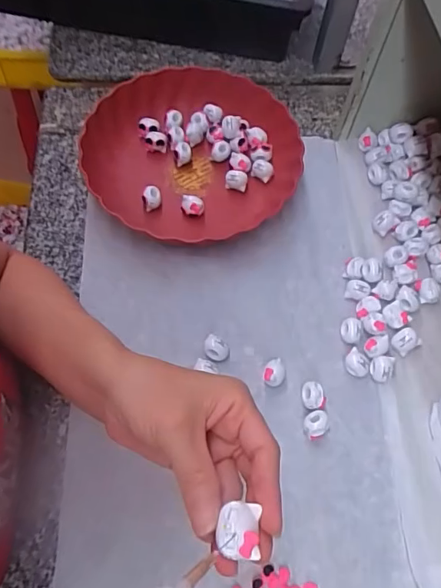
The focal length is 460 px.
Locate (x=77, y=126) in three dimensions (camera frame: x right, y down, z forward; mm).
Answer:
(-179, -210, 582)

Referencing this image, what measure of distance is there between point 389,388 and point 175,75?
0.438m

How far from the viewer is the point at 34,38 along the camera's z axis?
0.961m

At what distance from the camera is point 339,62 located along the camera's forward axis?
2.076 feet

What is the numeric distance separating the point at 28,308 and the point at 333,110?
1.554 feet

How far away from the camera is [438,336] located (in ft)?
1.523

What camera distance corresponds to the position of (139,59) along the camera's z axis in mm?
637

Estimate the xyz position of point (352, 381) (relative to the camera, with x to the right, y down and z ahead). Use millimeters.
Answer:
(130, 87, 460)

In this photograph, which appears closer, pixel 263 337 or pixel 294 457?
pixel 294 457

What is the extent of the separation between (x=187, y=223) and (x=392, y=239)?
9.04 inches

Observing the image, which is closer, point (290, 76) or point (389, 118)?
point (389, 118)

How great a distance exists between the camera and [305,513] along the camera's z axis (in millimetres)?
411

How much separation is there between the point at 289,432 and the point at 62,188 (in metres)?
0.373

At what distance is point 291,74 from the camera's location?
64.3 centimetres

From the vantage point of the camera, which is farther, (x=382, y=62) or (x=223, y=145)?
(x=223, y=145)

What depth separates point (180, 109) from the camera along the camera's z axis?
1.916 feet

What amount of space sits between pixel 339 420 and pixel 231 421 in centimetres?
21.6

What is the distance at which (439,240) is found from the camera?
0.499m

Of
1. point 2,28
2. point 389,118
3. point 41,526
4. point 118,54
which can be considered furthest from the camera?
point 2,28

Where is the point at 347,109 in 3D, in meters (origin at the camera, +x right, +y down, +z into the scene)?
(0.146, -0.213, 0.535)

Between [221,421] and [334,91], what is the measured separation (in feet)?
1.752

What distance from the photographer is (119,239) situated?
52.5 centimetres

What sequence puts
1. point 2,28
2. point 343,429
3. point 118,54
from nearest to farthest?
point 343,429 → point 118,54 → point 2,28
